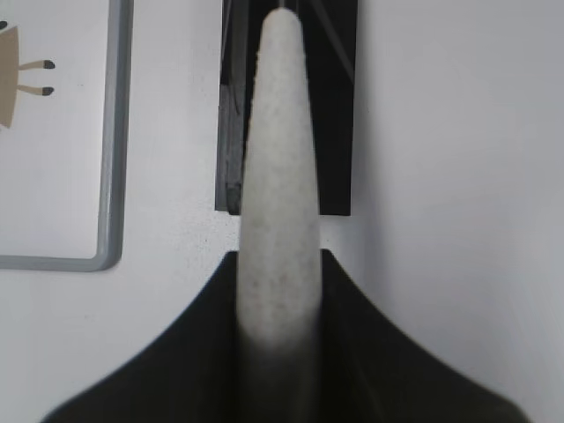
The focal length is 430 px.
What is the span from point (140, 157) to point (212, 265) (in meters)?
0.077

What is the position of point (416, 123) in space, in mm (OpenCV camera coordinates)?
(76, -41, 248)

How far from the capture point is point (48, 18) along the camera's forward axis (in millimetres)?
257

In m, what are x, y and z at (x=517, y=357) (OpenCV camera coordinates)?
(0.130, 0.090, 0.243)

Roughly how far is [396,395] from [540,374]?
0.767ft

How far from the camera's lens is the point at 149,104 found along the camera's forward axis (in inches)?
10.18

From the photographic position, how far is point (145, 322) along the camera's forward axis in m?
0.255

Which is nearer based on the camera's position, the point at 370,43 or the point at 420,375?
the point at 420,375

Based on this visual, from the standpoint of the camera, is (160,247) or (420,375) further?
(160,247)

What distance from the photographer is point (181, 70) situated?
257 millimetres

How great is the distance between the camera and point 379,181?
249mm

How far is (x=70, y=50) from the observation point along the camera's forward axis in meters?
0.256

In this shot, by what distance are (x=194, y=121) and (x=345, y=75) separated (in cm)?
9.1

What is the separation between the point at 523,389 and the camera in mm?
243

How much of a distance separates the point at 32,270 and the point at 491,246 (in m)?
0.267

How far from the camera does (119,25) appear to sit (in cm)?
25.5

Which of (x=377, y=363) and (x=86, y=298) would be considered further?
(x=86, y=298)

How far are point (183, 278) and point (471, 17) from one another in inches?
8.80

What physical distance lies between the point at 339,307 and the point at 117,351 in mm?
212

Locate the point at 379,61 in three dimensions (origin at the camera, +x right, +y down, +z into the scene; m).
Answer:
(0.055, -0.077, 0.250)

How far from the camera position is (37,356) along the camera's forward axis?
0.847 ft
